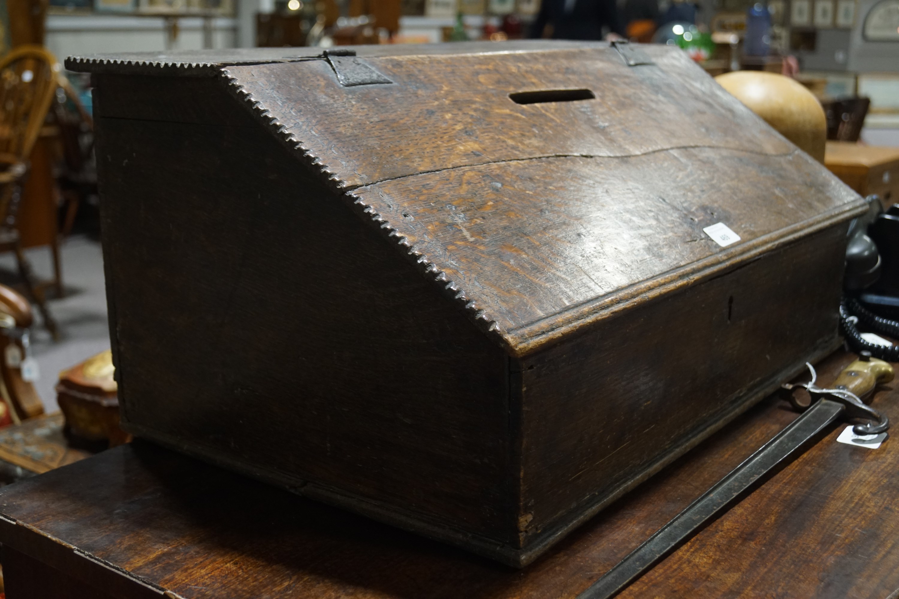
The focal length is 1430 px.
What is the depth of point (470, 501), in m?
1.221
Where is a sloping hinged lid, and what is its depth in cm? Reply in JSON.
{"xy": [547, 172], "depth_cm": 138.4}
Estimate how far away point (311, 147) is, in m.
1.229
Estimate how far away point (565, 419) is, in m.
1.233
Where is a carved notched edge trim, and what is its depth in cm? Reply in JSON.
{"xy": [369, 214], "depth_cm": 119.5}
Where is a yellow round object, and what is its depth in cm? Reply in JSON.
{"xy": [781, 107], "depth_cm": 196.9}
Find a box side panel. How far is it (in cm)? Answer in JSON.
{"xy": [291, 330], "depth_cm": 129.1}
